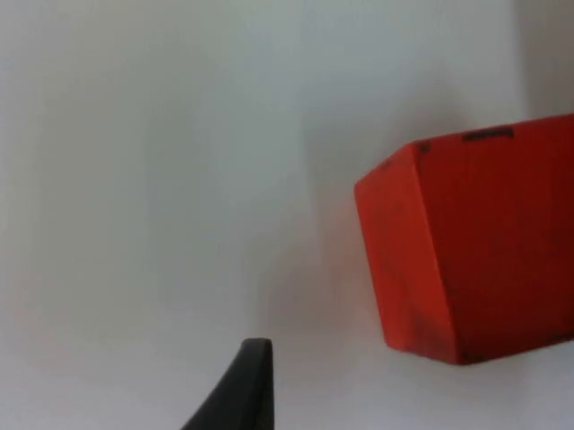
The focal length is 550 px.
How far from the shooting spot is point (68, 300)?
0.15m

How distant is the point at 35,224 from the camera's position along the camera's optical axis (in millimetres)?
157

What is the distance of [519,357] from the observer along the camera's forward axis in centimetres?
16.9

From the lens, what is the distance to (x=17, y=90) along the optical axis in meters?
0.16

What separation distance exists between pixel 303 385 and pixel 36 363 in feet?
0.24

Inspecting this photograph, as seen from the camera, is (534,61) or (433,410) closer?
(433,410)

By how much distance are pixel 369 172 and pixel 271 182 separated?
0.03 m

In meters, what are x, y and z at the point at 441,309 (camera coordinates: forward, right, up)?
(0.120, 0.034, -0.020)

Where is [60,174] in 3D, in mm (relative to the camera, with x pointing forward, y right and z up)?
(160, -65, 11)

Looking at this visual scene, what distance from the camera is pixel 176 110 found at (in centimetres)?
16.8

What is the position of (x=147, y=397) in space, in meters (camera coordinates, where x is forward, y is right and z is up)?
(0.154, -0.039, -0.051)

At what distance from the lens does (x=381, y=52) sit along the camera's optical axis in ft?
0.59

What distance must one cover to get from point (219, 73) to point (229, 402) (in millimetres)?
103

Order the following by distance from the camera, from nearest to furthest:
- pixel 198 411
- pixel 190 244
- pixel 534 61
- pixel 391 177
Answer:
pixel 198 411 < pixel 391 177 < pixel 190 244 < pixel 534 61

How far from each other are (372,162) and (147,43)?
0.08 m

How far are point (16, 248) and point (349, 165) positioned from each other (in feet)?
0.33

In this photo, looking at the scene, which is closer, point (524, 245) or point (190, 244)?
point (524, 245)

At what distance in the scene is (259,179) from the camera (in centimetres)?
16.7

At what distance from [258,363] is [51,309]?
0.07 metres

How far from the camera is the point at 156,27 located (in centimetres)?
17.1

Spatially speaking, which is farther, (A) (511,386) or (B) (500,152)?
(A) (511,386)

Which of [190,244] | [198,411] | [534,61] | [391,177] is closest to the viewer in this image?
[198,411]

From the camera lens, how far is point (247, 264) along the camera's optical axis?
16.3 cm
